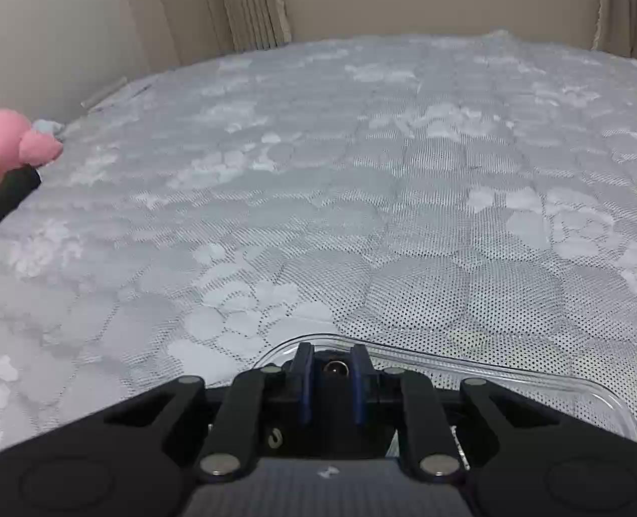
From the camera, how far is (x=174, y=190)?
0.45 meters

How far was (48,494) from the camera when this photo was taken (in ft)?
0.12

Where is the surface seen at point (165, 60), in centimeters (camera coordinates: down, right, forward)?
(-94.4, -72.8, 149.0)

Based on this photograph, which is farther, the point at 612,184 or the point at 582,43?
the point at 582,43

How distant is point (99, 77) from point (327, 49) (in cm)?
96.0

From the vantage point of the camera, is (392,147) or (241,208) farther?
(392,147)

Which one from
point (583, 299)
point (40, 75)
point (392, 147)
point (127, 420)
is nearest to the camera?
point (127, 420)

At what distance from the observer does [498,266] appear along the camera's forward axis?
0.855 feet

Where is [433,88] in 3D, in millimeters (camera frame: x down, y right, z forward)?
(-288, 191, 565)

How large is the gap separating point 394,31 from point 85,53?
4.812ft

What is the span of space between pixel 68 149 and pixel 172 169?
1.801ft

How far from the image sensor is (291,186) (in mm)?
400

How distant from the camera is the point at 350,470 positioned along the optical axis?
0.06 metres

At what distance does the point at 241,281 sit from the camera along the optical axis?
0.30 metres

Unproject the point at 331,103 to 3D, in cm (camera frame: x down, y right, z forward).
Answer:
(-25.3, 1.9, 57.5)

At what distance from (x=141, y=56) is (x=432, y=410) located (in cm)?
178.7

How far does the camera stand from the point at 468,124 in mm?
441

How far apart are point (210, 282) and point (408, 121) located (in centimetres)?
33.9

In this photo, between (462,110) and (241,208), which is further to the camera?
(462,110)

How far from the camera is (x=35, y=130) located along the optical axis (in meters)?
0.75

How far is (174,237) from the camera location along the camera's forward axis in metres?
0.37

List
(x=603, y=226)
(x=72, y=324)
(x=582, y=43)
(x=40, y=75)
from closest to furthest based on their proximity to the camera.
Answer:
1. (x=603, y=226)
2. (x=72, y=324)
3. (x=40, y=75)
4. (x=582, y=43)

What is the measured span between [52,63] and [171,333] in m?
1.37
